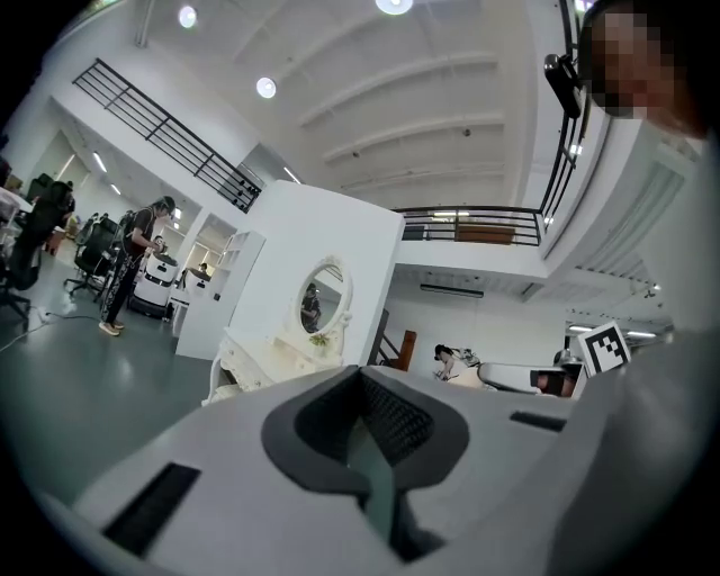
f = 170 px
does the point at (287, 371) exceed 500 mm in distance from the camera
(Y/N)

Y

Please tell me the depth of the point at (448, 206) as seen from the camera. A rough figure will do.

306 cm

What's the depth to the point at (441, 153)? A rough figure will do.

396 cm

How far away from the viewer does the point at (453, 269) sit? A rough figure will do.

264 cm

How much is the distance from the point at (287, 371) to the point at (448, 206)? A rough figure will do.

378 cm

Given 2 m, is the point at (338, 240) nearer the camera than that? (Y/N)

Y

